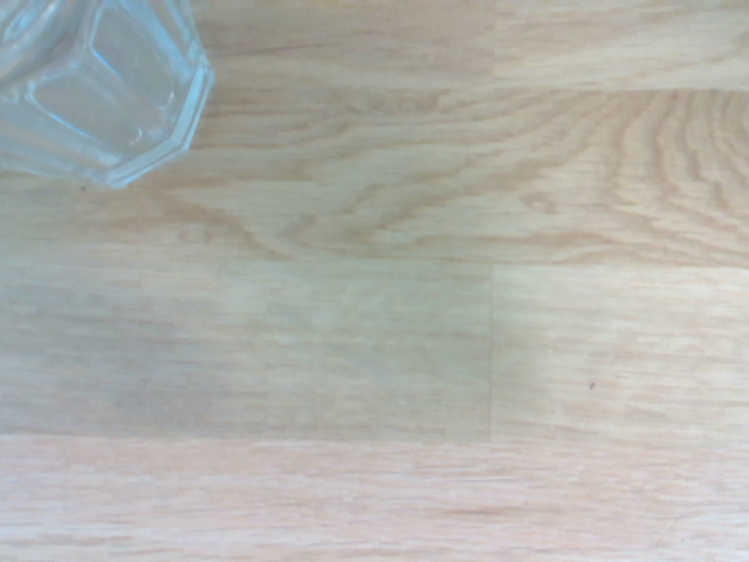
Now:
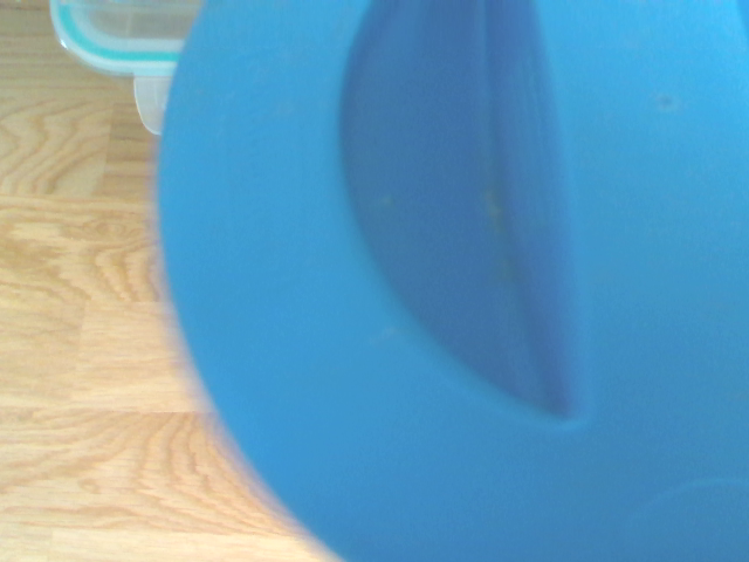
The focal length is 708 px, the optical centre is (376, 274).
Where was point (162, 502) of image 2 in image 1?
[653, 224]
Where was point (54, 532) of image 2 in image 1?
[494, 270]
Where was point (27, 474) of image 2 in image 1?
[442, 189]
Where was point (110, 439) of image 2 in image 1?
[562, 133]
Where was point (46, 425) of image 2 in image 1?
[461, 115]
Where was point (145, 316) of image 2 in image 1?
out of view
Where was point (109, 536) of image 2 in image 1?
[578, 275]
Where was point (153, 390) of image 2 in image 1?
[620, 56]
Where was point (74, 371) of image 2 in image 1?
[493, 31]
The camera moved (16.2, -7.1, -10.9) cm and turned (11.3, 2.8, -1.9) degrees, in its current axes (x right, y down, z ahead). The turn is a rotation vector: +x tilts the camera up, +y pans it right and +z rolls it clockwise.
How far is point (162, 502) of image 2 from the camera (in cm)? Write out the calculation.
Same point in image 1: (653, 224)
Lens distortion: small
Without the rotation = (653, 224) rotated by (-11.3, -2.8, 1.9) degrees = (615, 372)
Disparity in x = 615 − 162 = 453 px
Pixels from centre = 615 − 376 = 239 px
Depth = (focal length × move right − pixels from centre × move ahead) / disparity = (708 × 16.2 − 239 × (-10.9)) / 453 = (11469.6 − (-2605.1)) / 453 = 14074.7 / 453 = 31.1 cm
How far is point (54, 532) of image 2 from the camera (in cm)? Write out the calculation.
Same point in image 1: (494, 270)
Lens distortion: small
Without the rotation = (494, 270) rotated by (-11.3, -2.8, 1.9) degrees = (458, 414)
Disparity in x = 458 − 54 = 404 px
Pixels from centre = 458 − 376 = 82 px
Depth = (focal length × move right − pixels from centre × move ahead) / disparity = (708 × 16.2 − 82 × (-10.9)) / 404 = (11469.6 − (-893.8)) / 404 = 12363.4 / 404 = 30.6 cm
